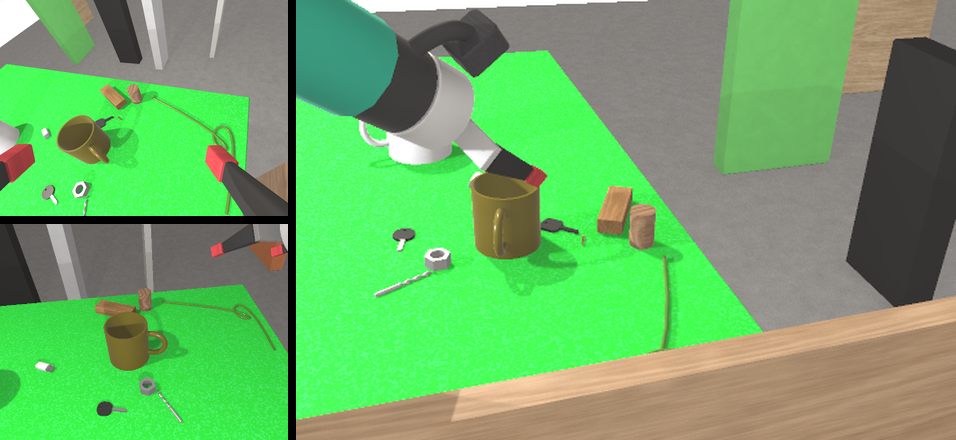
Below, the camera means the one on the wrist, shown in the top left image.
Q1. Is the block at 113,96 on the gripper's right or left side?
A1. Left.

Q2. Is the mug at 79,135 on the gripper's right or left side?
A2. Left.

Q3. Is the key at 103,121 on the gripper's right or left side?
A3. Left.

Q4. Is the nut at 77,189 on the gripper's right or left side?
A4. Left.

Q5. Is the USB stick at 45,133 on the gripper's right or left side?
A5. Left.

Q6. Quick sanity check: is the cylinder at 134,93 closer than 0.12 meters to the end effector tips?
A6. No.

